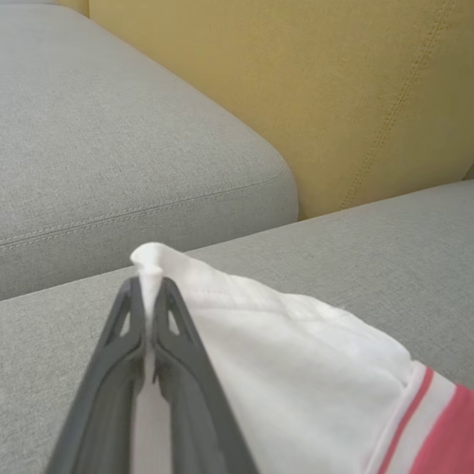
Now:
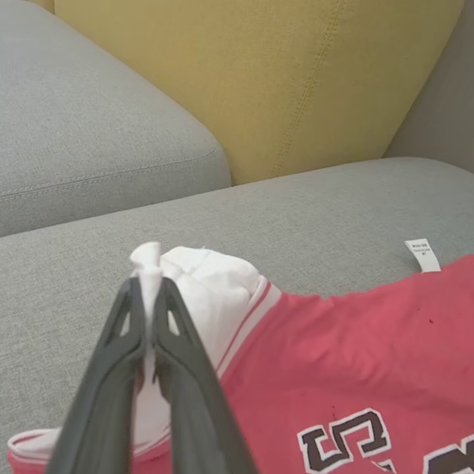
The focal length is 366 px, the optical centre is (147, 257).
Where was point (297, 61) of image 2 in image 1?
[389, 70]
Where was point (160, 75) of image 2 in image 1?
[210, 83]
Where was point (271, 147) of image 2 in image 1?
[347, 167]
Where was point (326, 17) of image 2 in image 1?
[429, 20]
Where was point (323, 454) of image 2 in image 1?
out of view
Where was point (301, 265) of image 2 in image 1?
[440, 340]
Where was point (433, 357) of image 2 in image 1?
out of view
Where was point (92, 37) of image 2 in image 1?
[131, 43]
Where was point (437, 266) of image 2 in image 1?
out of view
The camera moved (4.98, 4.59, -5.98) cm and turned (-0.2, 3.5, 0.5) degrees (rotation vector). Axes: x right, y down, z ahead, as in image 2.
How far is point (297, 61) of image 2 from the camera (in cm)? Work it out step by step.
Match in image 1: (389, 70)
Lens distortion: too large to triangulate
Depth by eye ≈ 48.9 cm
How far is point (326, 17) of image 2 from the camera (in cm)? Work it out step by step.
Match in image 1: (429, 20)
Lens distortion: too large to triangulate
Depth by eye ≈ 44.7 cm
